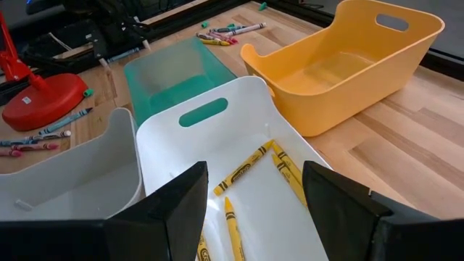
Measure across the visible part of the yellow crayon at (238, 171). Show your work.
Actual size ≈ 8.9 cm
Opposite edges: (215, 193), (272, 141)
Apparent size = √((272 - 215)² + (193 - 141)²) = 77 px
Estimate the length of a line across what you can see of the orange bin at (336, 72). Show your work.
Actual size ≈ 20.5 cm
Opposite edges: (272, 94), (439, 18)
Apparent size = √((439 - 272)² + (94 - 18)²) = 183 px
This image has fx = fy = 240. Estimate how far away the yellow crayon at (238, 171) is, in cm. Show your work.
Depth = focal length × actual size / apparent size = 240 × 8.9 / 77 = 27.7 cm
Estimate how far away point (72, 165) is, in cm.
27.8
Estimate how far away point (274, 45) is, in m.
0.451
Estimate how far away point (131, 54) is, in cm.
55.4
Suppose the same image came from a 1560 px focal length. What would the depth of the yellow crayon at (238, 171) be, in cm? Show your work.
Depth = focal length × actual size / apparent size = 1560 × 8.9 / 77 = 180.3 cm
